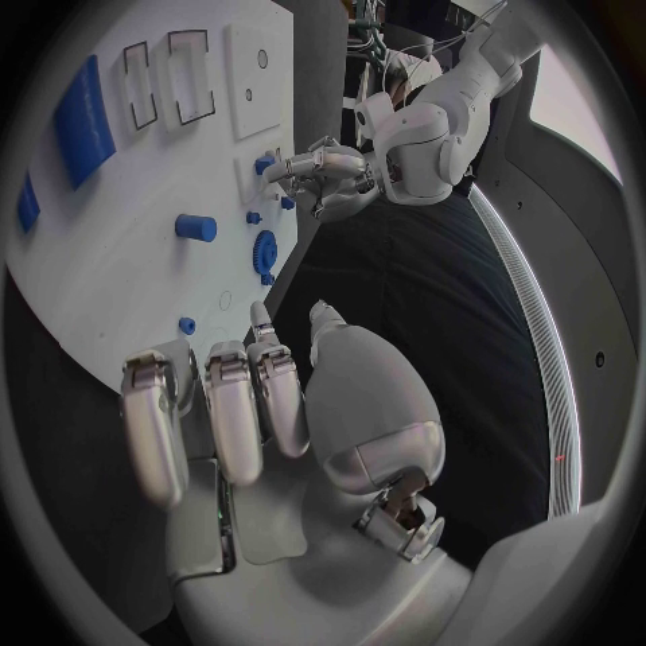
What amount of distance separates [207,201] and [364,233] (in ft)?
3.642

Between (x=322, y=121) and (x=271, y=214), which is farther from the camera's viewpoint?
(x=322, y=121)

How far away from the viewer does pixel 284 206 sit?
312mm

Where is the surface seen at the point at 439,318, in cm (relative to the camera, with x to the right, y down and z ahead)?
(63.9, -1.8, 83.8)

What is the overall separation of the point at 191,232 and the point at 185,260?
3.6 centimetres

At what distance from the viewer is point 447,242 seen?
125.4 centimetres

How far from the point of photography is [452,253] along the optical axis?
1.184 meters

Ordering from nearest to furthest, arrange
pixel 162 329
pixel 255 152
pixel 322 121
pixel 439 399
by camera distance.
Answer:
pixel 162 329 < pixel 255 152 < pixel 322 121 < pixel 439 399

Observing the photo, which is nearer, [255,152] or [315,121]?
[255,152]

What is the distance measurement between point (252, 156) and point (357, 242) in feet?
3.104

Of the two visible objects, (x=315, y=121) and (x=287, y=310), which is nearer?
(x=315, y=121)

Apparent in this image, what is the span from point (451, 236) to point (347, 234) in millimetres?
1092

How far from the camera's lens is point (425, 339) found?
769mm

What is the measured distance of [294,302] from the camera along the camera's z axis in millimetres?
802

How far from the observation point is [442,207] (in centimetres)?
167.6

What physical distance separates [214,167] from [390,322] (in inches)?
31.45

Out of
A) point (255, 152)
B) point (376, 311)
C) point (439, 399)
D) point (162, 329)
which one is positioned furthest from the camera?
point (376, 311)

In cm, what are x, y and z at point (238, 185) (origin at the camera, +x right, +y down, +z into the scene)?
(-10.1, -13.8, 19.0)

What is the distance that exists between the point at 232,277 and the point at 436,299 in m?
1.036

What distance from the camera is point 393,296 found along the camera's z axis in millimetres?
875

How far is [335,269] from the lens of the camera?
91.9 centimetres

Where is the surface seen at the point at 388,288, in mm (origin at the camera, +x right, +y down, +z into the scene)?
(361, -142, 898)

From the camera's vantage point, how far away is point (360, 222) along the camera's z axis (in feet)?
3.865
